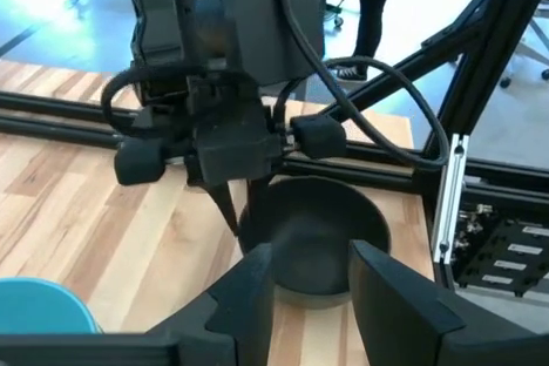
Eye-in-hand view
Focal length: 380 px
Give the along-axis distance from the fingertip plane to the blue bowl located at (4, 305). 4.9 inches
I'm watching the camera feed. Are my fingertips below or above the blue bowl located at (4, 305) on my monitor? above
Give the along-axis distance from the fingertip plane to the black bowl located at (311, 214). 12.5 inches
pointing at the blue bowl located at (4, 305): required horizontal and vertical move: left: 7.9 inches, then down: 4.3 inches
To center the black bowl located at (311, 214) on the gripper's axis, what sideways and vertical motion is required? right: 1.3 inches, then down: 4.8 inches
